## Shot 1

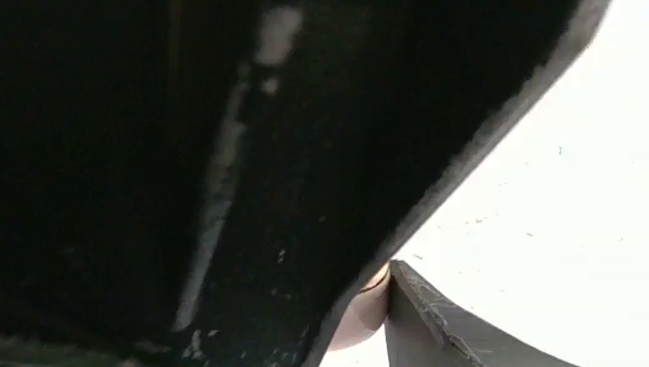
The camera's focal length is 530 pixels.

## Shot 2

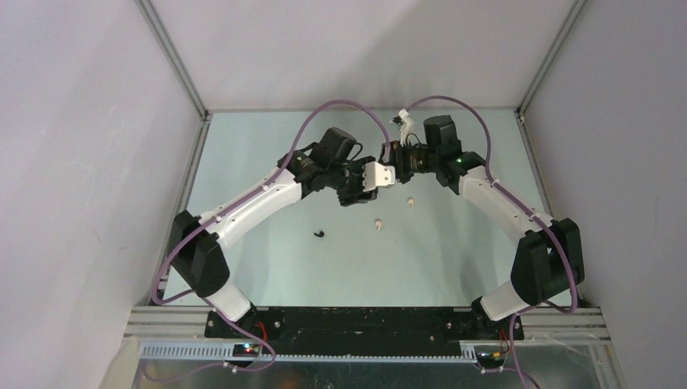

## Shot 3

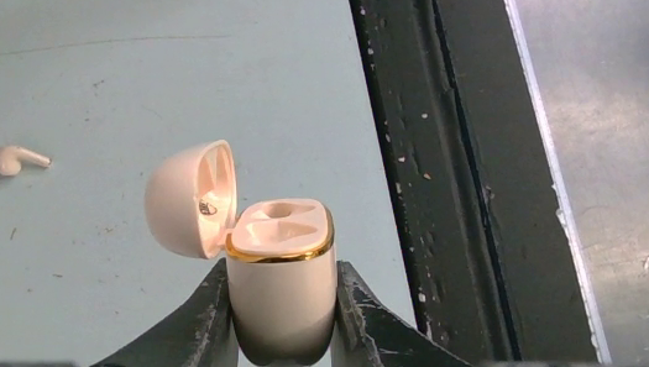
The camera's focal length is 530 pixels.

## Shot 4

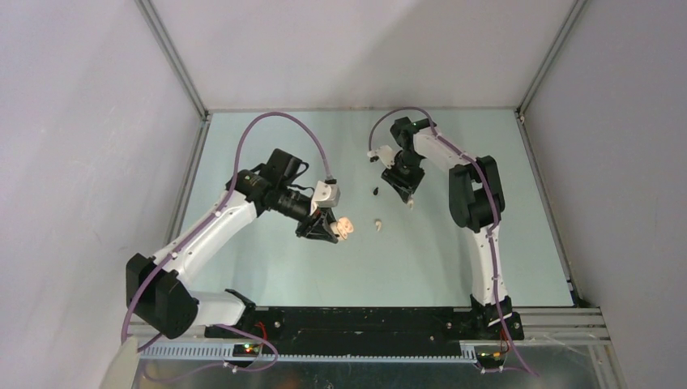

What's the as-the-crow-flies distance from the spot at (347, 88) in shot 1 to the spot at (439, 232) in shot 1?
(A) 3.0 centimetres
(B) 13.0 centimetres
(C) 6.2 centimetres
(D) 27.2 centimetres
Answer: (D) 27.2 centimetres
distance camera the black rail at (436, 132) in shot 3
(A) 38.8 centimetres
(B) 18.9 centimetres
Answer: (A) 38.8 centimetres
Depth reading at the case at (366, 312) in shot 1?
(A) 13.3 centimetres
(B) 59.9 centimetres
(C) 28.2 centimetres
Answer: (A) 13.3 centimetres
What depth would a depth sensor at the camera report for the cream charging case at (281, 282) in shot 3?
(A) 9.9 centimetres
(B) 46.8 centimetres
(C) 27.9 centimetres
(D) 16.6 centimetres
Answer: (A) 9.9 centimetres
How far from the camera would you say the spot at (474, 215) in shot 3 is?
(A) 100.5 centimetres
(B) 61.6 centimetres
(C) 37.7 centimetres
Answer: (C) 37.7 centimetres
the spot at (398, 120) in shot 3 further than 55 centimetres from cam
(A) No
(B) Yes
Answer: (A) No
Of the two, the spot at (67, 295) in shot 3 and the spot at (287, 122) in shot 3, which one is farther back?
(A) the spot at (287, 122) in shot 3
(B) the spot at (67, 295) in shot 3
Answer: (A) the spot at (287, 122) in shot 3
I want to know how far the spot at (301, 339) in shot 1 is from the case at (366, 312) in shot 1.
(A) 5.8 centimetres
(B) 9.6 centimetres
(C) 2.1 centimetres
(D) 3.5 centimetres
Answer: (A) 5.8 centimetres
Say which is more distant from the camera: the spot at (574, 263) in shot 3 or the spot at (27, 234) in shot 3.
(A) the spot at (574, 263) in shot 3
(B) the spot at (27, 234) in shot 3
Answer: (A) the spot at (574, 263) in shot 3
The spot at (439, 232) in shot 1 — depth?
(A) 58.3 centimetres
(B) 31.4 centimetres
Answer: (B) 31.4 centimetres
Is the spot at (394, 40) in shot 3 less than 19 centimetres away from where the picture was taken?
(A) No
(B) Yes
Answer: (A) No
